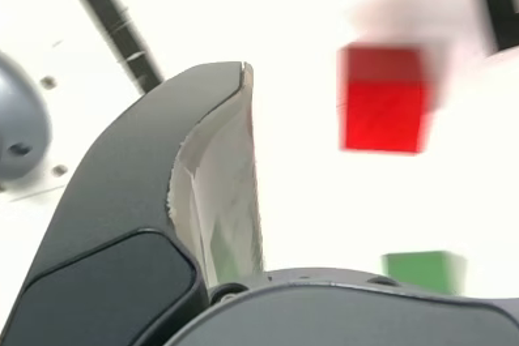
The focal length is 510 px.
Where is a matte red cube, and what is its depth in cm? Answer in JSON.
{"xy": [385, 78], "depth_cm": 23.4}
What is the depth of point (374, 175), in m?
0.307
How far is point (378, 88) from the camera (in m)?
0.232
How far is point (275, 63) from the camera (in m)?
0.279
